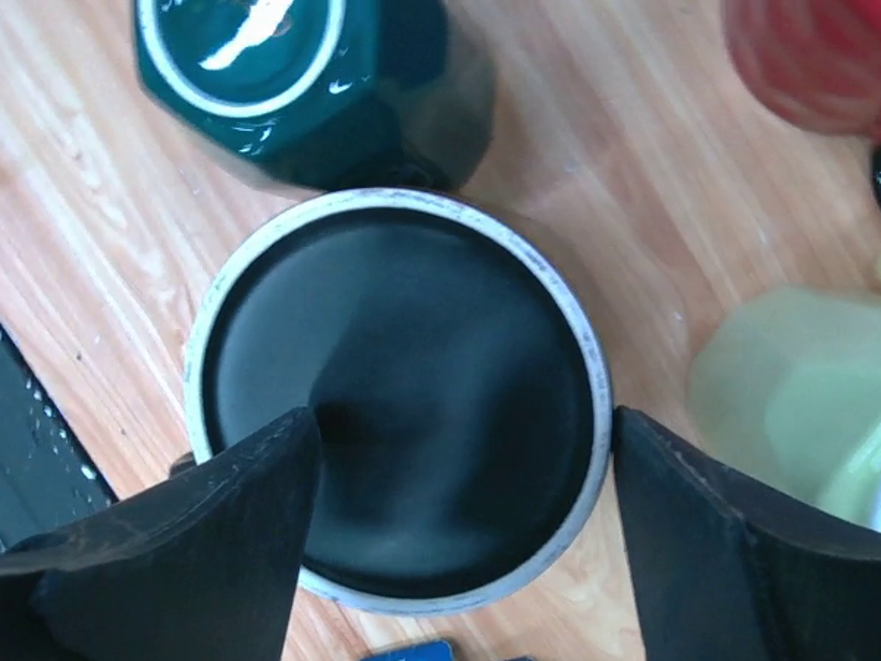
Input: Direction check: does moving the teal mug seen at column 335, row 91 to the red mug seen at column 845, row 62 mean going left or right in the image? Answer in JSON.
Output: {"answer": "right"}
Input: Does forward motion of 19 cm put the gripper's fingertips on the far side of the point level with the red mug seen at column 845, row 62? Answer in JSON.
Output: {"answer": true}
